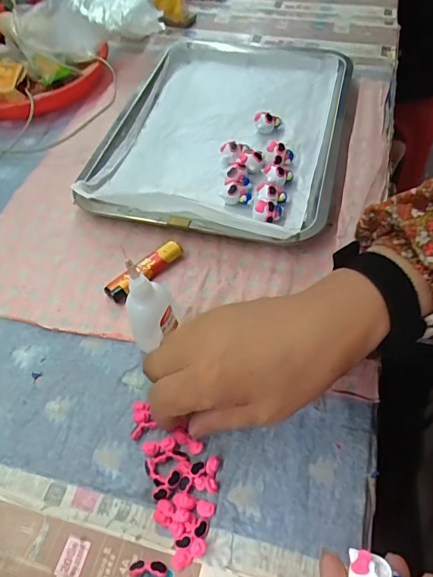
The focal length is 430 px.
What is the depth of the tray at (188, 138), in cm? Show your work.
Edge pixels: (71, 185), (334, 183)
True size: about 30.3 cm
Apparent size = sqrt((334 - 71)^2 + (185 - 183)^2) = 263 px
Distance from the camera = focal length * true size / apparent size = 430 * 30.3 / 263 = 49.5 cm
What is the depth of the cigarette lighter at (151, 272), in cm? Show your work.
Edge pixels: (109, 298), (178, 243)
True size: about 8.1 cm
Apparent size = sqrt((178 - 109)^2 + (298 - 243)^2) = 88 px
Distance from the camera = focal length * true size / apparent size = 430 * 8.1 / 88 = 39.6 cm
